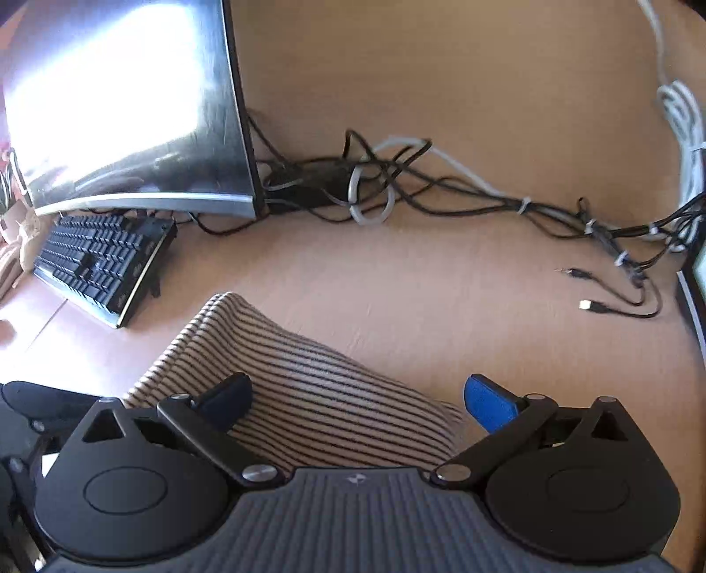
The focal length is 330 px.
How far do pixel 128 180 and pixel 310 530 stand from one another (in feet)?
1.069

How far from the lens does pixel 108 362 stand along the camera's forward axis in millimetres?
253

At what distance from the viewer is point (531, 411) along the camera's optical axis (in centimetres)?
7.8

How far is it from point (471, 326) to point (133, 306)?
12.47 inches

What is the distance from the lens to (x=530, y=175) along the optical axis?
0.935ft

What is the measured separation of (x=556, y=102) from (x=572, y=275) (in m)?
0.166

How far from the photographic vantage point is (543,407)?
7.9 cm

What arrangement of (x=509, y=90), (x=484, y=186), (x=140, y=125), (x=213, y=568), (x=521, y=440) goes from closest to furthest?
(x=213, y=568) < (x=521, y=440) < (x=140, y=125) < (x=509, y=90) < (x=484, y=186)

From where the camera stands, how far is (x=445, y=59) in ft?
0.782

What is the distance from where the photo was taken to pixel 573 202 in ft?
0.926

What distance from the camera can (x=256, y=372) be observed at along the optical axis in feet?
0.439

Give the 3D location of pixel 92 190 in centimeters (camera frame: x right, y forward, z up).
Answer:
(-31.7, 28.0, 13.5)

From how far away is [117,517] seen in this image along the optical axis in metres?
0.035

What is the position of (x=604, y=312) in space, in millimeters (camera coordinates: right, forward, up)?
(205, 218, -8)

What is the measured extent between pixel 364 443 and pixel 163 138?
0.239 metres

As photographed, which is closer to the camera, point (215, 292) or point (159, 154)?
point (159, 154)

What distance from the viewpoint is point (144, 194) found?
0.241 meters

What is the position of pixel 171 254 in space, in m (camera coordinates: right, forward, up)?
(-0.229, 0.357, 0.060)

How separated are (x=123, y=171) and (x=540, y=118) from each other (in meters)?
0.399

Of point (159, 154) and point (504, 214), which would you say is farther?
point (504, 214)

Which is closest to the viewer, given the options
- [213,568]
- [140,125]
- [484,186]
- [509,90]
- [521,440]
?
[213,568]

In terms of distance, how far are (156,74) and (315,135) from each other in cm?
21.1

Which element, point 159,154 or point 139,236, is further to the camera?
point 139,236
